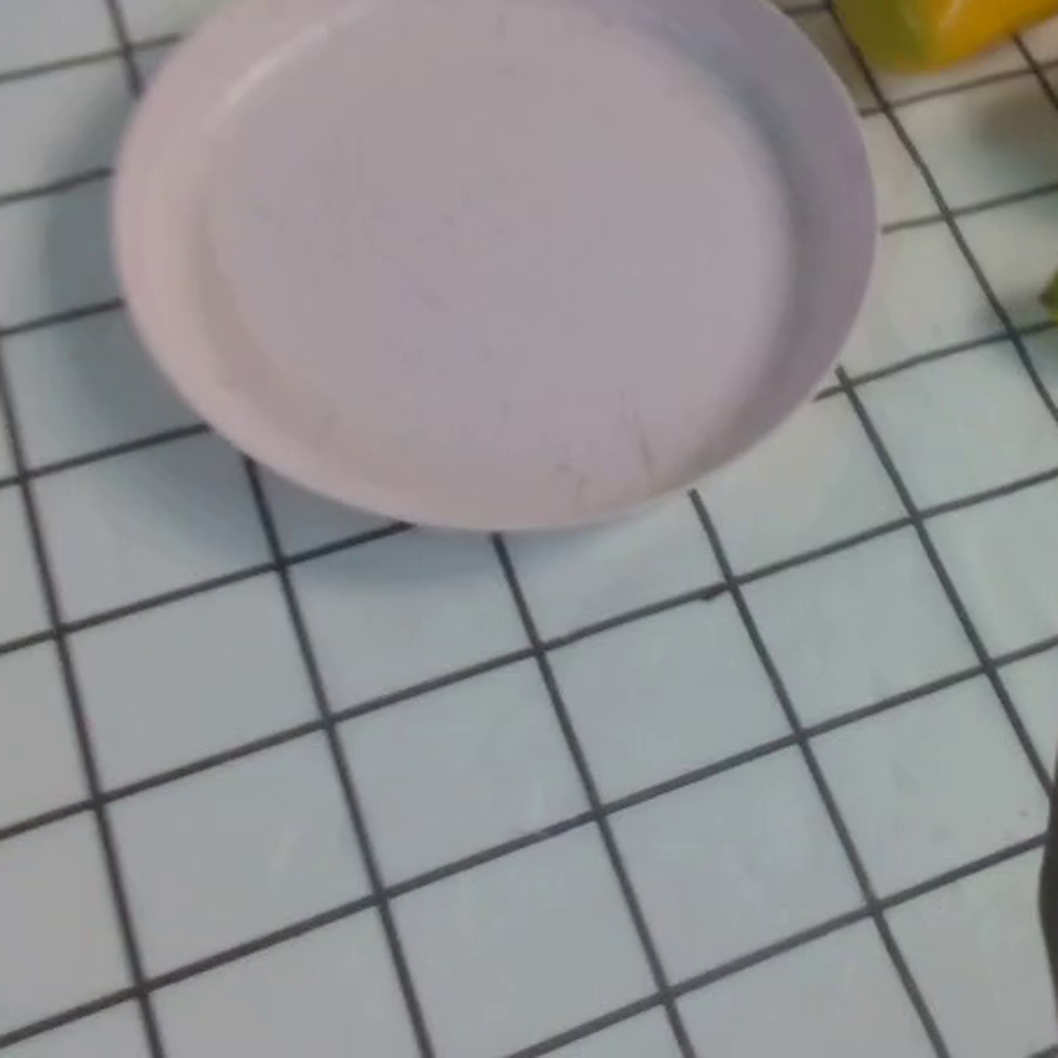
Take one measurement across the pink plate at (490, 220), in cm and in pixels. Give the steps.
Real size ≈ 18.2 cm
Edge pixels: (113, 235), (875, 235)
Apparent size = 875 − 113 = 762 px
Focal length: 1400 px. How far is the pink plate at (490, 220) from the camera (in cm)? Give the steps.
Distance = focal length × real size / apparent size = 1400 × 18.2 / 762 = 33.4 cm
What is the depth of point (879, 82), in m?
0.391
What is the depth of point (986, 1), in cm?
35.8
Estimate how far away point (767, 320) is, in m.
0.353
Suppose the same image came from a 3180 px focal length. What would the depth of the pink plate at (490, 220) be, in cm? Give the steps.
Distance = focal length × real size / apparent size = 3180 × 18.2 / 762 = 76.0 cm
